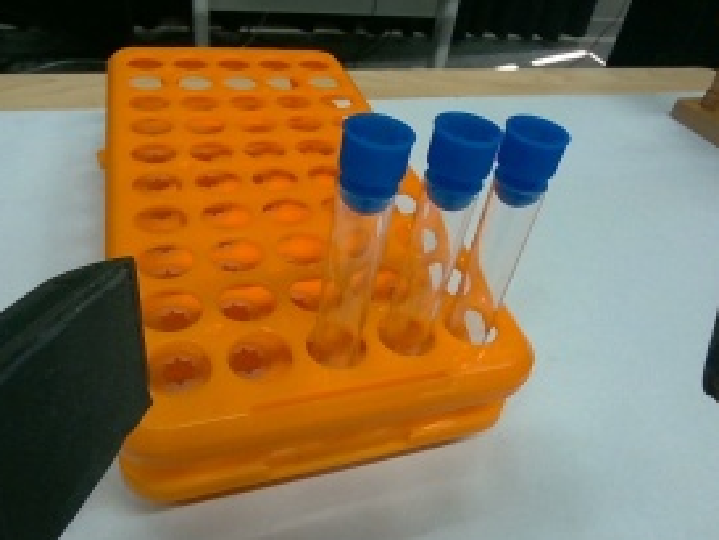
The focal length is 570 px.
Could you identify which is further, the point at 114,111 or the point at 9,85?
the point at 9,85

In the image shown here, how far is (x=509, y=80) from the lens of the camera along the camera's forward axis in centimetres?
52.8

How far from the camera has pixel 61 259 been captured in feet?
0.821

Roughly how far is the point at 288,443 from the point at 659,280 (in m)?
0.226

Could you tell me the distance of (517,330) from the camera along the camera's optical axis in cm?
18.5

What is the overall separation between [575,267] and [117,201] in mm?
219

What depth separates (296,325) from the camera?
0.175 meters

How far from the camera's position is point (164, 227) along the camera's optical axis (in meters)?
0.205

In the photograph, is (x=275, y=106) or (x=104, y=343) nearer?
(x=104, y=343)

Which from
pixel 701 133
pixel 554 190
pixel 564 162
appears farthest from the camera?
pixel 701 133

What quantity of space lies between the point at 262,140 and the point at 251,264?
0.264ft

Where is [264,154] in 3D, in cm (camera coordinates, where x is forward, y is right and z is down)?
(25.5, -4.2, -5.2)

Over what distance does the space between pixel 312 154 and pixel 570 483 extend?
170 millimetres

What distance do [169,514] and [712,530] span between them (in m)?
0.180

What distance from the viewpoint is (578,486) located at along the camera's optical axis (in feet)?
0.656

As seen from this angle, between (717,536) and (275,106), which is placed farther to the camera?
(275,106)

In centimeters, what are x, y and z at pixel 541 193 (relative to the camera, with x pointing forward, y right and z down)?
(14.8, 4.8, -2.0)

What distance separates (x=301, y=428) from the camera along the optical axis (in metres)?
0.157

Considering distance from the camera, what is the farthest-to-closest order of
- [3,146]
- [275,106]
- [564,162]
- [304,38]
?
1. [304,38]
2. [564,162]
3. [3,146]
4. [275,106]

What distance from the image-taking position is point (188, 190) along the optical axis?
0.219 metres

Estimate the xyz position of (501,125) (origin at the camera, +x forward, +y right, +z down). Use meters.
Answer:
(0.410, 0.103, -0.105)

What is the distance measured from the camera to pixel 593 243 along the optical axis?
313mm

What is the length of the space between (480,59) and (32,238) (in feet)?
7.344
